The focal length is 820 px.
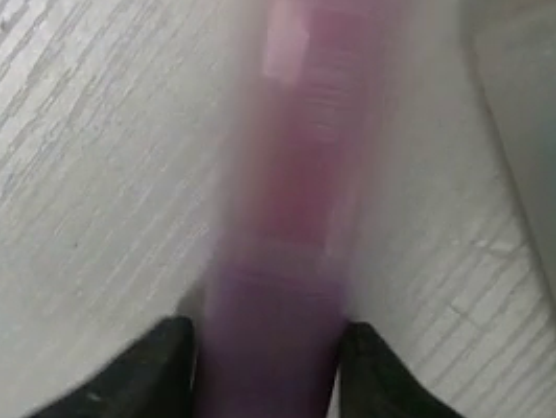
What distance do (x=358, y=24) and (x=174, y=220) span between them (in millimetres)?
46

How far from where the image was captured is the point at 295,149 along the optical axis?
0.136 m

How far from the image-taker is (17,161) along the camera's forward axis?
0.461ft

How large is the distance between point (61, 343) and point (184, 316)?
24 millimetres

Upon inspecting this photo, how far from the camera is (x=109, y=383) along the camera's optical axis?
107 millimetres

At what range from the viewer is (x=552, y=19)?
0.122 meters

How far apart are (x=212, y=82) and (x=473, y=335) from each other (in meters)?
0.065

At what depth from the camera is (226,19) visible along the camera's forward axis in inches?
5.21

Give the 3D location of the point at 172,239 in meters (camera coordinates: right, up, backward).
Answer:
(-0.018, -0.005, -0.144)

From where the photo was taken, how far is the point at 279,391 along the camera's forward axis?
0.140m

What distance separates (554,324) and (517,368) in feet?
0.035

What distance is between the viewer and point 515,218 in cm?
14.1

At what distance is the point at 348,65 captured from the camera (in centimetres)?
13.3

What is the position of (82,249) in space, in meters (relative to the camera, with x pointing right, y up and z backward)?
(-0.035, -0.007, -0.145)

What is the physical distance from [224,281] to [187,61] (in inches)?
1.46

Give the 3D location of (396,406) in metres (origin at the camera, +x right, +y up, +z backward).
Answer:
(0.014, -0.024, -0.099)

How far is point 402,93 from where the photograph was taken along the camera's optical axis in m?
0.135

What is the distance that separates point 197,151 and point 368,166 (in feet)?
0.095
